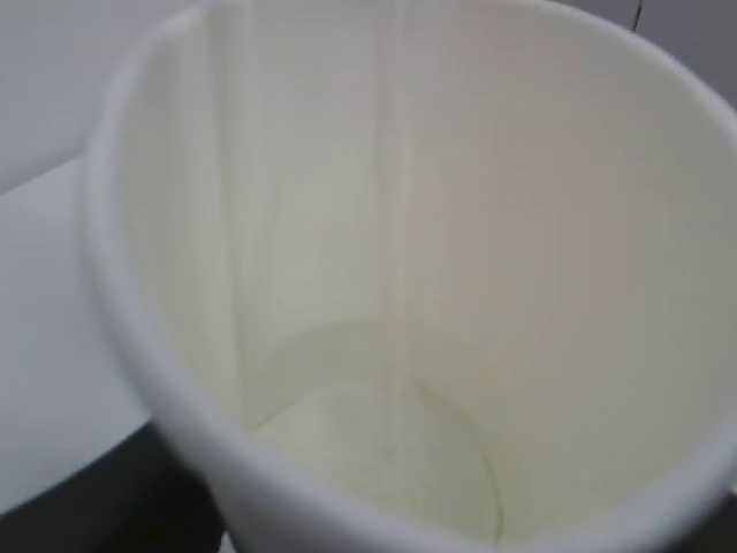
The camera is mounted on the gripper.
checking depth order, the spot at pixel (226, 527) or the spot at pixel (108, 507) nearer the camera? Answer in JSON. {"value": "spot at pixel (108, 507)"}
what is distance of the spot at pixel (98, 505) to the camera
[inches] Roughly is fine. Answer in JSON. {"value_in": 3}
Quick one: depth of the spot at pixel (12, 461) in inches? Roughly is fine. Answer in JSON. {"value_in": 10}
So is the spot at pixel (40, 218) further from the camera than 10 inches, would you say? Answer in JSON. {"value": true}
